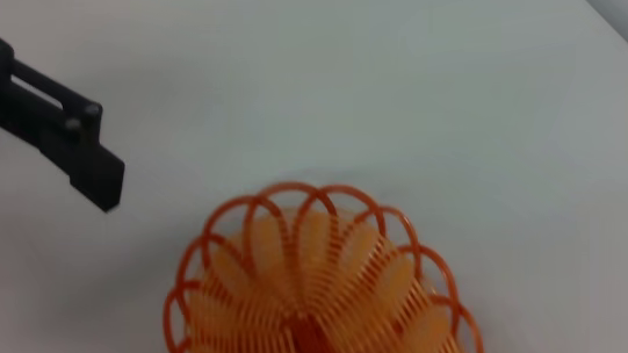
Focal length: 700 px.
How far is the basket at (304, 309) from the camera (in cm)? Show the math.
Physical size ≈ 13.6 cm
Edges: (168, 294), (456, 294)
Size in the image = 456 - 168 = 288 px
Depth = focal length · physical size / size in the image = 700 · 13.6 / 288 = 33.1 cm
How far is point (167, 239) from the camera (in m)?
0.370
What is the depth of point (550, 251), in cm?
37.0
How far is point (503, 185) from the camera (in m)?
0.398
